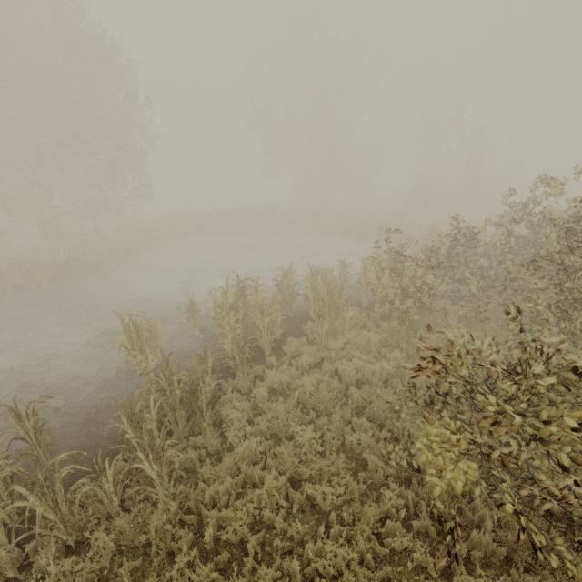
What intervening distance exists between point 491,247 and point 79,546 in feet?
41.7

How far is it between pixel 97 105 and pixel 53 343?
17.2 meters

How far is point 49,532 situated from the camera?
4.32 metres

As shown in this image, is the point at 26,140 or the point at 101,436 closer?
the point at 101,436

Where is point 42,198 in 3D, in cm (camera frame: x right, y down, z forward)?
(-1612, -598, 1886)

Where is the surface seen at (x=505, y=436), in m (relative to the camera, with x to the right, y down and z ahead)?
(2.54, 1.72, 3.46)

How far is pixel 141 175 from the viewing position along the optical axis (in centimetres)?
2394

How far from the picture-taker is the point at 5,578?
13.9 feet

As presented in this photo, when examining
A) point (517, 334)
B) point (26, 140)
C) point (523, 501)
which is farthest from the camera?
point (26, 140)

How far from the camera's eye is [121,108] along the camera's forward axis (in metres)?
20.1

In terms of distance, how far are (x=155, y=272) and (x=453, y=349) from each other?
54.2ft

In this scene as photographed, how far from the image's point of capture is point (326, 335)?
9.10 metres

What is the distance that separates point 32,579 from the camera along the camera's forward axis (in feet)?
13.9

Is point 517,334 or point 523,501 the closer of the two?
point 517,334

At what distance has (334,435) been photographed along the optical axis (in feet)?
19.8

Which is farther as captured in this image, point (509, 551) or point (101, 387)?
point (101, 387)

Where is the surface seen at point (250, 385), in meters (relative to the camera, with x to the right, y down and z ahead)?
(-1.03, 2.41, 7.44)

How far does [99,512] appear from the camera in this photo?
15.1 ft

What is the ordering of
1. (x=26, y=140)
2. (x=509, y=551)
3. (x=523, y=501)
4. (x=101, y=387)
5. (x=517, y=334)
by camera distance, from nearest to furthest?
(x=517, y=334), (x=509, y=551), (x=523, y=501), (x=101, y=387), (x=26, y=140)

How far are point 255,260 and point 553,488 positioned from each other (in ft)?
53.9

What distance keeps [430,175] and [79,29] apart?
33407 millimetres
